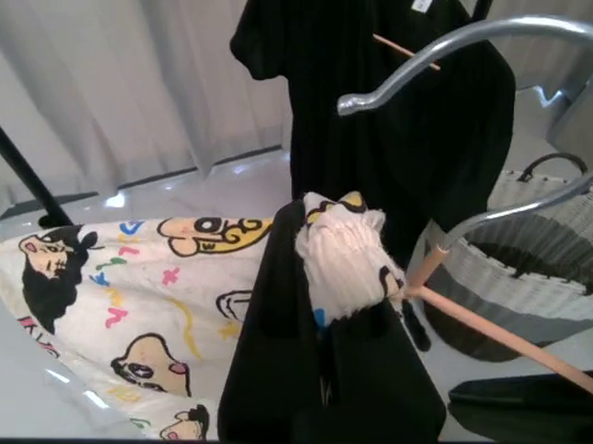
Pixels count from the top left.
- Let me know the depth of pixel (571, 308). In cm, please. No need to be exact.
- 91 cm
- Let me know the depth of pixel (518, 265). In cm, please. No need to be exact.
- 123 cm
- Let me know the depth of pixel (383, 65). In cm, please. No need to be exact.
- 59 cm
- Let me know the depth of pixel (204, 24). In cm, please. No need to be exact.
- 124 cm
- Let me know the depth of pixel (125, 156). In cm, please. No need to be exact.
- 156 cm
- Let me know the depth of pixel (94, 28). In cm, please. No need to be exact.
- 114 cm
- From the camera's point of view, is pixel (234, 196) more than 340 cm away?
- nope
